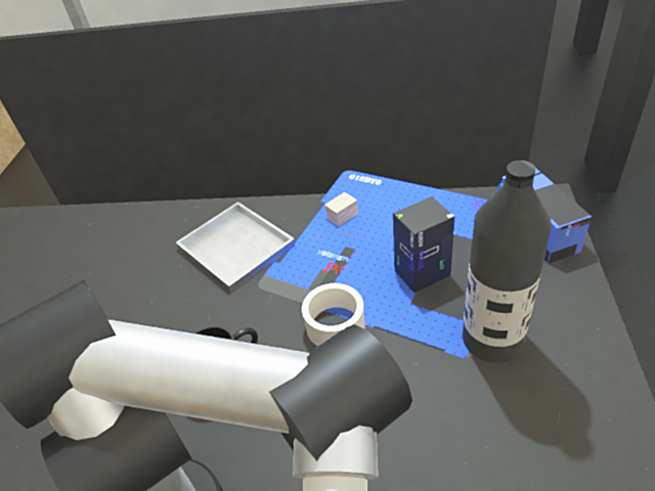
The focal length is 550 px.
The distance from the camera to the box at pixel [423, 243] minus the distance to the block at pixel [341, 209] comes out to -18.7 cm.
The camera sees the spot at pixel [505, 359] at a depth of 78.6 cm.
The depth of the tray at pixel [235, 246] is 102.5 cm.
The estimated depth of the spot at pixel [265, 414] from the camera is 49.2 cm.
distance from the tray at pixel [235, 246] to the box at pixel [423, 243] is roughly 37.2 cm
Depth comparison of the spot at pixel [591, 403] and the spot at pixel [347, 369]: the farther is the spot at pixel [591, 403].
